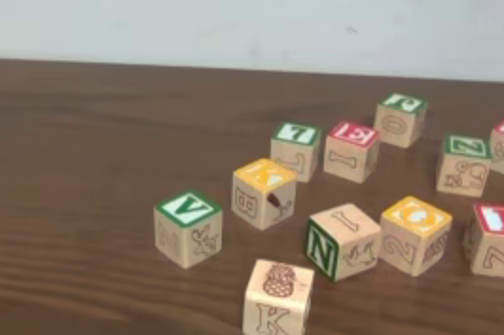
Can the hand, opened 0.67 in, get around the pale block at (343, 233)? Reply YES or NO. NO
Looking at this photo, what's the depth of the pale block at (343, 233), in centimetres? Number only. 34.1
